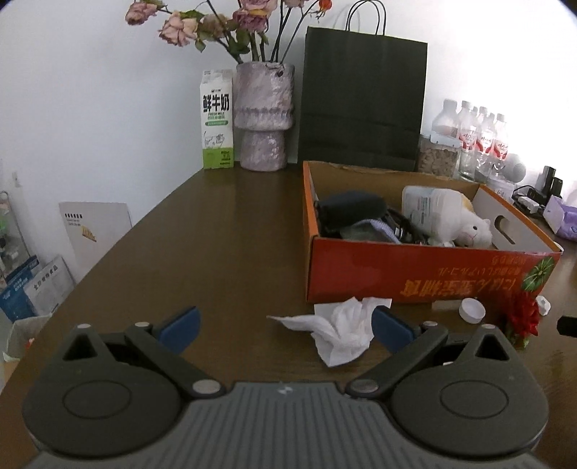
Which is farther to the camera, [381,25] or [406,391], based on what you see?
[381,25]

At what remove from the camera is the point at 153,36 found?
1.680 feet

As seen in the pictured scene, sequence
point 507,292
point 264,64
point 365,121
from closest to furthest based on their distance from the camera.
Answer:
point 507,292
point 264,64
point 365,121

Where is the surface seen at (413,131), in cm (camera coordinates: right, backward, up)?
(26.4, -48.2, 22.9)

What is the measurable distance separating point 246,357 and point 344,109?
1.599 feet

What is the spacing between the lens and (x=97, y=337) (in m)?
0.072

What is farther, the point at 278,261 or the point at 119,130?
the point at 119,130

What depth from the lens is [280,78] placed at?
0.470 m

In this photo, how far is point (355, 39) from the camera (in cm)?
41.8

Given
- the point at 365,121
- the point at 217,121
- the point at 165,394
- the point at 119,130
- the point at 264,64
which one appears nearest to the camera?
the point at 165,394

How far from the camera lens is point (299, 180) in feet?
1.744

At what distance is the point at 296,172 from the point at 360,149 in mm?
149

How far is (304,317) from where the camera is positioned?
0.666 ft

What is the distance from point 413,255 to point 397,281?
3.0 centimetres

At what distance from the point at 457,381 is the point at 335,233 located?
0.217 meters

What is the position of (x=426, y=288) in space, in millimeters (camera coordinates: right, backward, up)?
(132, -226, -44)

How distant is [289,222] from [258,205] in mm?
75

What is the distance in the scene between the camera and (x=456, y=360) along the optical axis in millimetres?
63

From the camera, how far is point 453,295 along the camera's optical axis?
0.763ft

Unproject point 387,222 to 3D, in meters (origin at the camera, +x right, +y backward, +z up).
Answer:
(0.114, -0.288, 0.022)

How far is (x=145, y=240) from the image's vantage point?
0.332m

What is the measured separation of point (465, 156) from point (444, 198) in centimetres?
35.8

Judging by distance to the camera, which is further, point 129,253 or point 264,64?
point 264,64
